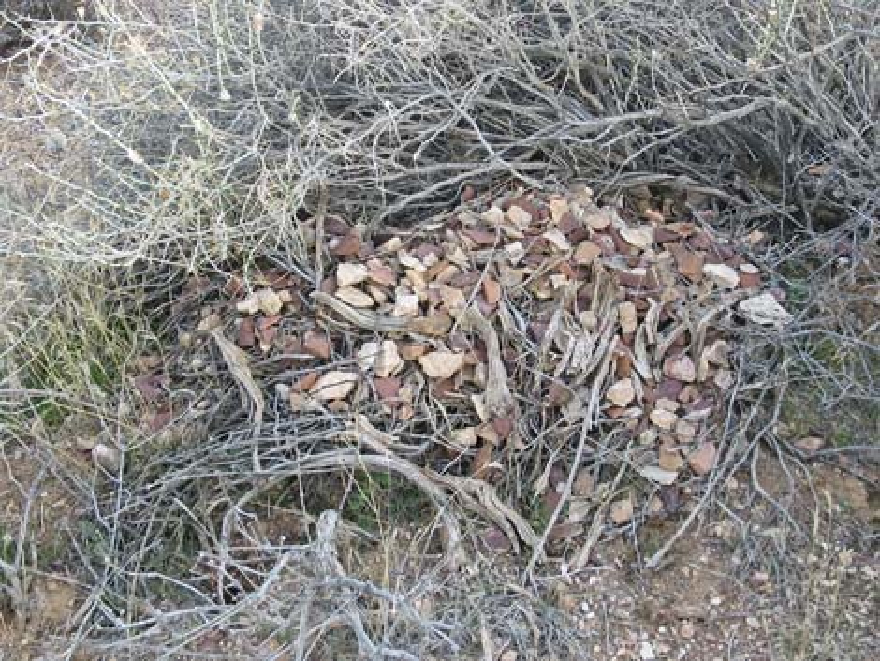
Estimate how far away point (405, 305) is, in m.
2.705
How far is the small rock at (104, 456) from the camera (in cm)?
266.0
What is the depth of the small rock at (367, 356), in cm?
267.4
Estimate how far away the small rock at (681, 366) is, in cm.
265.4
